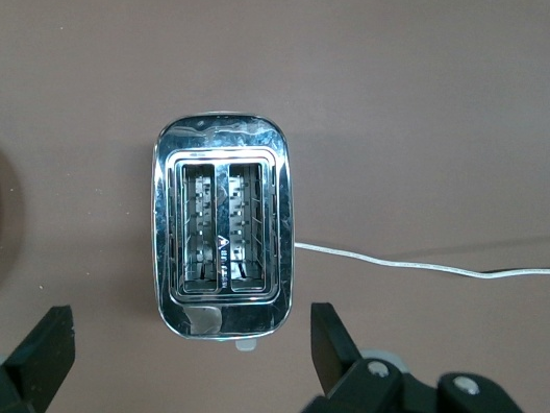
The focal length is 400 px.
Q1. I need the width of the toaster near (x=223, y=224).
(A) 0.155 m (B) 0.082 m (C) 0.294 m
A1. A

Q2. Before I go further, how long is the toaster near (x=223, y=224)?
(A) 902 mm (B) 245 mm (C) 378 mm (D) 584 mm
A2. B

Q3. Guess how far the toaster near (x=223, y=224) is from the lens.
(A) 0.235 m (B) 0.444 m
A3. B

